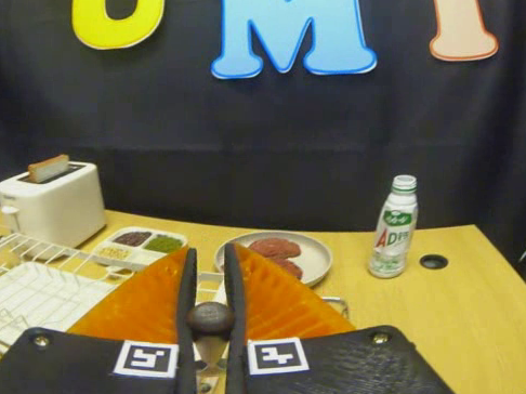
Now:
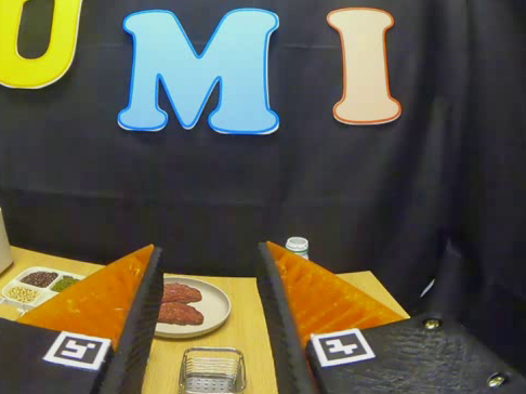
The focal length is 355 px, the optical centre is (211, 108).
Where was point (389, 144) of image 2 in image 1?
[488, 80]
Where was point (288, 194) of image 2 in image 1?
[390, 136]
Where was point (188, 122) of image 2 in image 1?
[284, 66]
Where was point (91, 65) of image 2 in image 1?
[180, 20]
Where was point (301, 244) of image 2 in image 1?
[408, 183]
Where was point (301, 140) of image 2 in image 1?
[399, 78]
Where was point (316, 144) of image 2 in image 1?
[415, 82]
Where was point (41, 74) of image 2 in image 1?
[132, 32]
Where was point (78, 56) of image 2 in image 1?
[167, 12]
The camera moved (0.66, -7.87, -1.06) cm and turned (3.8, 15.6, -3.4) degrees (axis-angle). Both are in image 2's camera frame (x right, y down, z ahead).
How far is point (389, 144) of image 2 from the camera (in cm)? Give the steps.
Match in image 1: (488, 80)
Lens distortion: too large to triangulate
Estimated depth ~ 72.0 cm
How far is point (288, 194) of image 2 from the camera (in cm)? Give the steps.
Match in image 1: (390, 136)
Lens distortion: too large to triangulate
Estimated depth ~ 72.7 cm
